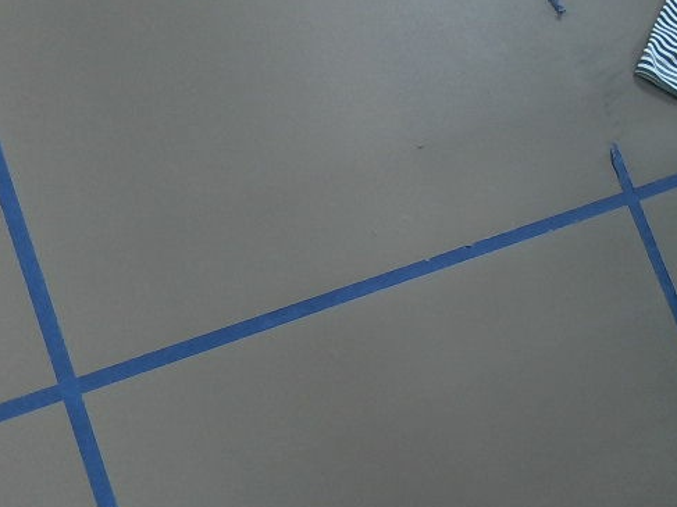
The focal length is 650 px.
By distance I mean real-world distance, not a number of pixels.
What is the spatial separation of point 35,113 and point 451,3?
29.3 centimetres

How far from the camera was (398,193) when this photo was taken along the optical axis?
442 mm

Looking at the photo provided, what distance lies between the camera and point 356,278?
0.42 metres

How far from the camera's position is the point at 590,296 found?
1.477ft

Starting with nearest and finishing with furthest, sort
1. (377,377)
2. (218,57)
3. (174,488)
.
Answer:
(174,488) → (377,377) → (218,57)

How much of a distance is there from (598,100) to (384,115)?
6.63 inches

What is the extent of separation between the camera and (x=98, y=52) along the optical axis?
16.85 inches

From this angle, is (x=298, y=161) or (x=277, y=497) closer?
(x=277, y=497)

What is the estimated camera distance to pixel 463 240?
443 mm

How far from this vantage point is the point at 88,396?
38.5 centimetres

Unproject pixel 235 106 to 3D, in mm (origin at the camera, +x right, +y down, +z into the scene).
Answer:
(-67, -97, 436)

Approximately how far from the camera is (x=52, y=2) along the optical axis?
430mm

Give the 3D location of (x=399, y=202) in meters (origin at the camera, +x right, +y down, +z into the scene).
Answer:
(0.042, -0.035, 0.441)

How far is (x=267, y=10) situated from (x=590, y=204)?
0.27 metres

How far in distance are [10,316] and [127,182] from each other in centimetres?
10.4

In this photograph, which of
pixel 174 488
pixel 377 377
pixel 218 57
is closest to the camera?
pixel 174 488

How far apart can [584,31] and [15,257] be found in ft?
1.40

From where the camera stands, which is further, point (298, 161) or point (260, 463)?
point (298, 161)

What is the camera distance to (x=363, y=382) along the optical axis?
0.41m

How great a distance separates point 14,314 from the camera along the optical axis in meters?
0.39

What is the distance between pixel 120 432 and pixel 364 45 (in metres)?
0.30

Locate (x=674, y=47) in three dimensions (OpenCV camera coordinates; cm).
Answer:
(26.4, -16.2, 50.1)

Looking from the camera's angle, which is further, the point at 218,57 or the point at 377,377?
the point at 218,57
